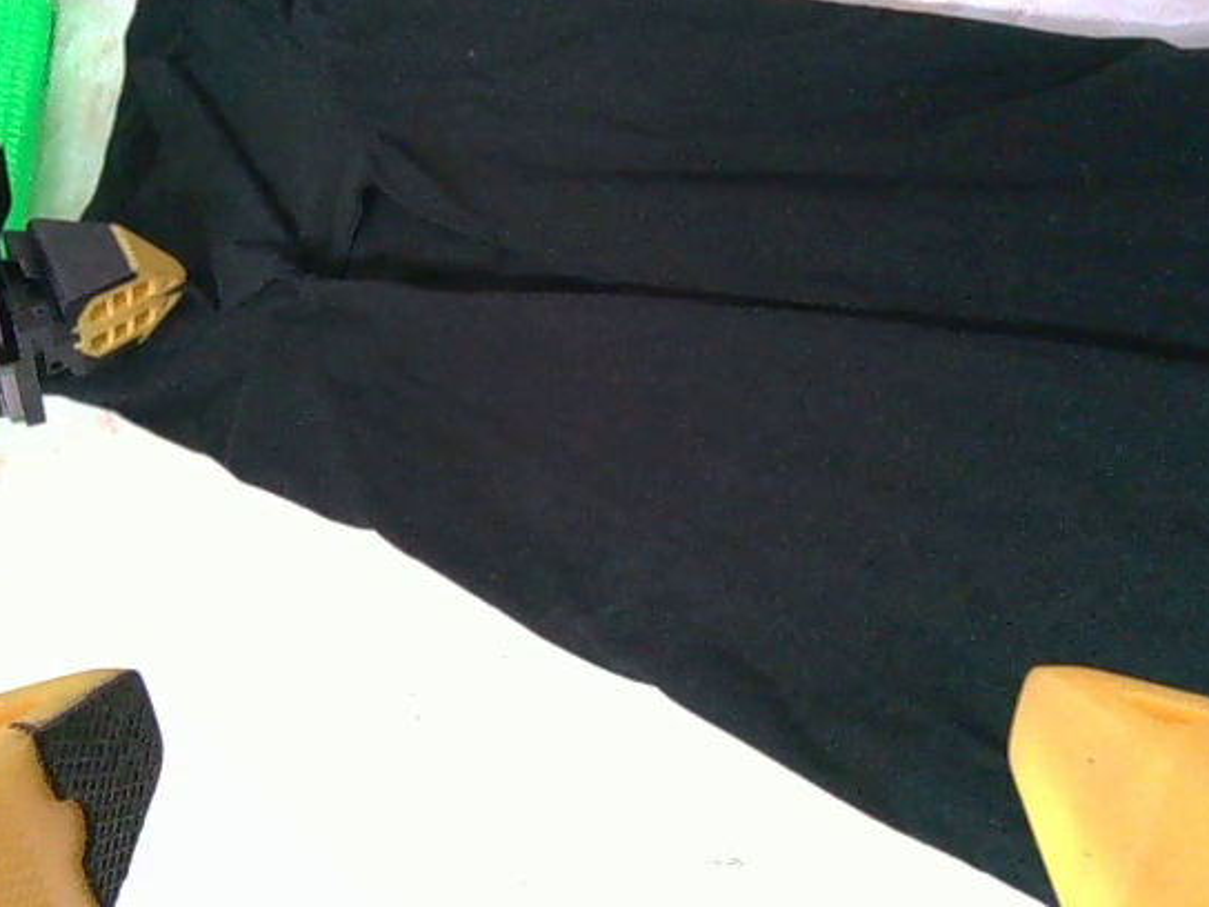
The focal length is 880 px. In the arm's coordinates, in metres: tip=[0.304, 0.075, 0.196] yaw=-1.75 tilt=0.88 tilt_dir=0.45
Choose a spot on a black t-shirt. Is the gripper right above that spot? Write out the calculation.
Black t-shirt: pixel (818, 356)
Spot straight below the gripper: (967, 633)
Gap right in the picture ≈ -0.035 m
Gap up in the picture ≈ 0.083 m
Picture right, in the arm's axes = (cos(yaw), sin(yaw)) = (cos(-1.75), sin(-1.75)) = (-0.178, -0.984)
Picture up, in the arm's axes = (-sin(yaw), cos(yaw)) = (0.984, -0.178)
Move = gap right × picture right + gap up × picture up = -0.035 × (-0.178, -0.984) + 0.083 × (0.984, -0.178) = (0.088, 0.020) m
Target = tip + move = (0.304, 0.075) + (0.088, 0.020) = (0.392, 0.095) m
Distance to move = √(0.088² + 0.020²) = 0.090 m
Lined up (within 0.02 m)? 0.090 ≥ 0.02, so no
